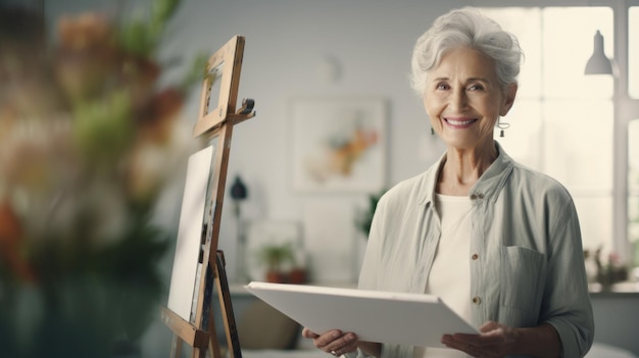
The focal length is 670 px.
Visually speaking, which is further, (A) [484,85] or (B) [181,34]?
(B) [181,34]

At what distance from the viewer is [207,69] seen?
89.4 inches

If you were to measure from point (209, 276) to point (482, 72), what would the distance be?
37.9 inches

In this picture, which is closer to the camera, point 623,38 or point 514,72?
point 514,72

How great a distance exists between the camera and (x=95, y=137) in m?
3.09

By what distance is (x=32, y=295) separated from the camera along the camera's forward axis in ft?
9.84

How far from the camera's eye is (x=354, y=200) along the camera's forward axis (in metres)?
4.85

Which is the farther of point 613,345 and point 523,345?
point 613,345

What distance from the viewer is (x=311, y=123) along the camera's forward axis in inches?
192

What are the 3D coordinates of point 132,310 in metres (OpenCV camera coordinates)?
(-0.87, 0.61, 3.13)

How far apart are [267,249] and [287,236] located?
221 mm

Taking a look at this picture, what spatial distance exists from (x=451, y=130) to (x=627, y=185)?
3.89 metres

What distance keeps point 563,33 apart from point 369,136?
161cm

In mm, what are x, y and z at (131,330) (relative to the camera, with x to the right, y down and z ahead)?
(-876, 708, 3125)

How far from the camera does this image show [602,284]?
4.62m

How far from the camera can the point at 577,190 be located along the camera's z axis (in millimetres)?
4867

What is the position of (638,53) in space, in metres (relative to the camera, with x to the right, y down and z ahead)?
(2.31, -0.91, 4.86)

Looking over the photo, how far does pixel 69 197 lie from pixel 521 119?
325cm

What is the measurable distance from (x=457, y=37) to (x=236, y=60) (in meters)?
0.69

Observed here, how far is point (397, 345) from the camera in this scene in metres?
1.52

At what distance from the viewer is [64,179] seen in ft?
9.96
